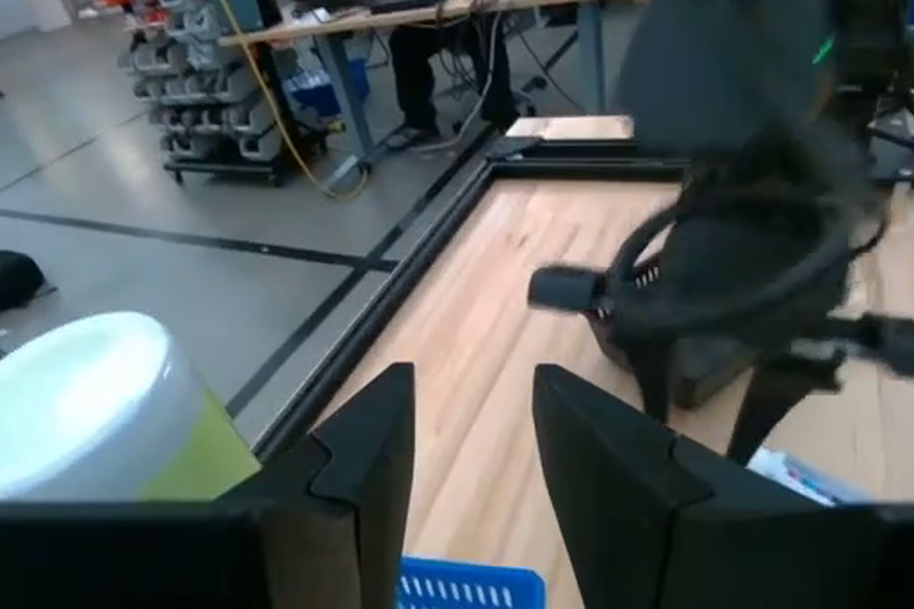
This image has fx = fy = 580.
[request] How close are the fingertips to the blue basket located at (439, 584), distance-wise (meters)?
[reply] 0.237 m
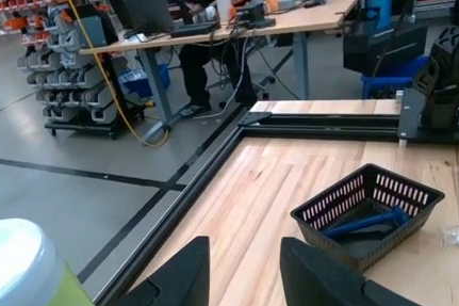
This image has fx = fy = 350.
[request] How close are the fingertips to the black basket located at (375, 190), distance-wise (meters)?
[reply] 0.447 m
